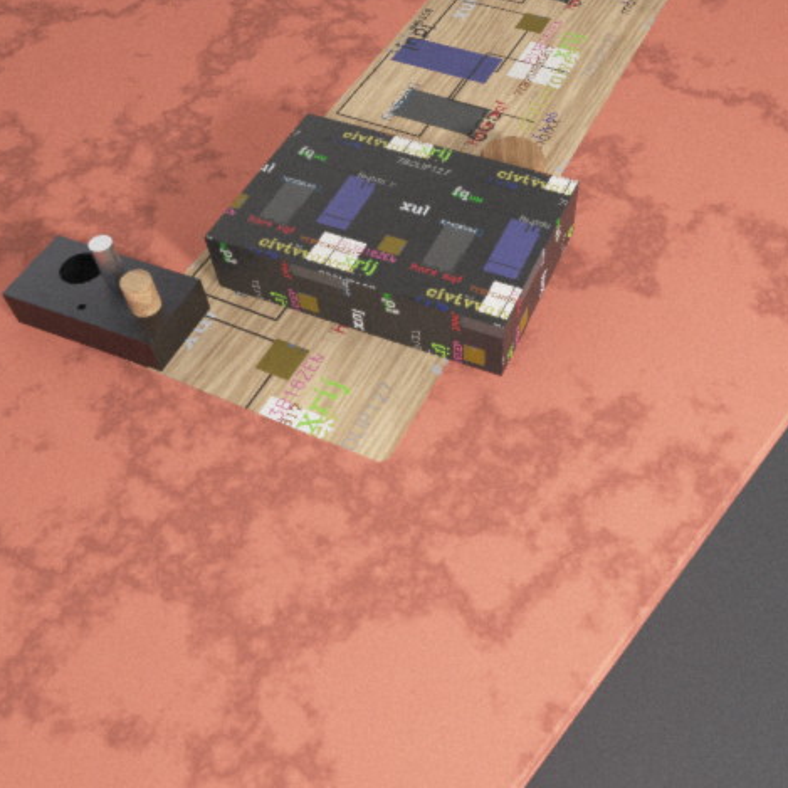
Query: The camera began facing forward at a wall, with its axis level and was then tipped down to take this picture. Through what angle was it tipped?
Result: 53°
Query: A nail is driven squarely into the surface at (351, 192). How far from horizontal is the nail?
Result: 90°
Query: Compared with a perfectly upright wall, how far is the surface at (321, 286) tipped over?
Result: 0°
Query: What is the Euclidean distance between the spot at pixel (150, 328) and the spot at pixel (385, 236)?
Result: 7 inches
